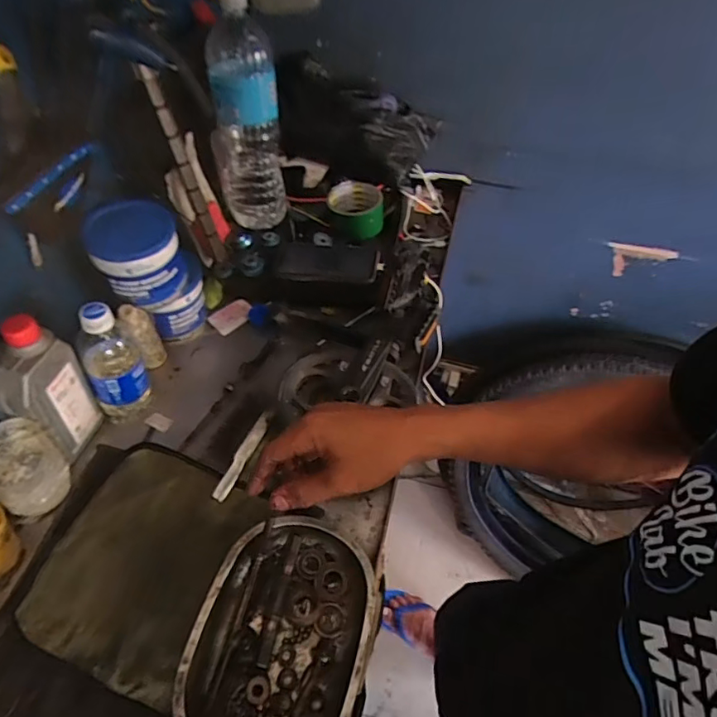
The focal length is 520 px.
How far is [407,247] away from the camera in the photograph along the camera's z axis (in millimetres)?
644

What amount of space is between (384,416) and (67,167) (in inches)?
15.34

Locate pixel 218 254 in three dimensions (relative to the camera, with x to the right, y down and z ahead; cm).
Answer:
(-20.4, -15.1, 75.0)

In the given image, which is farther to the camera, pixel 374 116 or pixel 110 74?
pixel 374 116

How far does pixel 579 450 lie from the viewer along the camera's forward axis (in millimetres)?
420

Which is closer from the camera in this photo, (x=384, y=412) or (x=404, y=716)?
(x=384, y=412)

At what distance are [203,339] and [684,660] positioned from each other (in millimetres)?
657

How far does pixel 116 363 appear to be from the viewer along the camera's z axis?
597 millimetres

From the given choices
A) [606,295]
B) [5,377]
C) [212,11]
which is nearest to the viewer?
[5,377]

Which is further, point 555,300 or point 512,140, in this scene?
point 555,300

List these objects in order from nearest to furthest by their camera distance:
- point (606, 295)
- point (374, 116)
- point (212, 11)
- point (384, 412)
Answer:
point (384, 412) < point (212, 11) < point (374, 116) < point (606, 295)

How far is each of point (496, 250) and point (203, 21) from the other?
27.37 inches

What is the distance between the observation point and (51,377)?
52.4 cm

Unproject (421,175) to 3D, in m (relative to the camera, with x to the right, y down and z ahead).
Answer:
(0.124, -0.357, 1.010)

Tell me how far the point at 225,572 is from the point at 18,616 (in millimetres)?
199

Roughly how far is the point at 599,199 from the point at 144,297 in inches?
30.52

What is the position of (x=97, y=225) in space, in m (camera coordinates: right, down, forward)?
(-0.300, -0.153, 0.594)

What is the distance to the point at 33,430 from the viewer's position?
53.6cm

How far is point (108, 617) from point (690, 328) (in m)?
1.220

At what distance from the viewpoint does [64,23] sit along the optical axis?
0.435 meters

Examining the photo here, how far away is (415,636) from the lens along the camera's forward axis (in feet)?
4.081

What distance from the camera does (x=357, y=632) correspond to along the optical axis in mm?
504

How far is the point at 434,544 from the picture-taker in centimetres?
142.1
